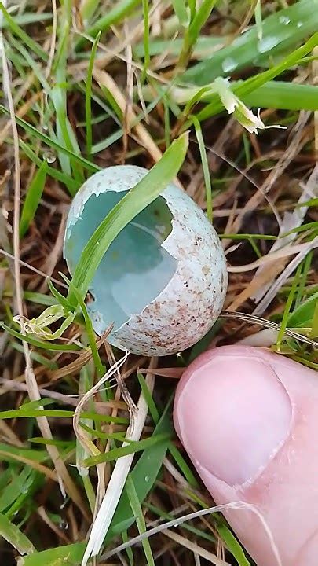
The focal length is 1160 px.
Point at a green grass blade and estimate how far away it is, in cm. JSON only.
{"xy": [126, 213], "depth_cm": 13.6}
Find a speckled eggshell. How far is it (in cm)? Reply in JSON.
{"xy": [185, 283], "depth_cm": 14.1}
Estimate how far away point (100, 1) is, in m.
0.163
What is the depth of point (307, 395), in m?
0.146
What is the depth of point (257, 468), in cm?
14.4
